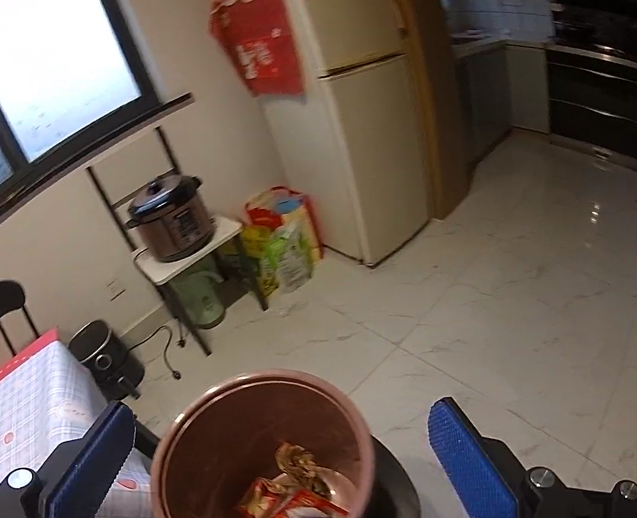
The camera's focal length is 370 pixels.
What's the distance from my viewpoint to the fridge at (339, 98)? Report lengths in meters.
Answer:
1.21
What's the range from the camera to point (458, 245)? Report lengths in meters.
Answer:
1.66
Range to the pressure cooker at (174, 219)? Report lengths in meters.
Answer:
1.17
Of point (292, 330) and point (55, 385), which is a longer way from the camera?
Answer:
point (292, 330)
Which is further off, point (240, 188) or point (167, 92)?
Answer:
point (240, 188)
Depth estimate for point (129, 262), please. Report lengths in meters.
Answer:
1.49
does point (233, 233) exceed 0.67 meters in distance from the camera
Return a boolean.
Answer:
True
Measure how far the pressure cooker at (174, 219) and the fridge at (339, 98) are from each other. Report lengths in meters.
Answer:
0.72
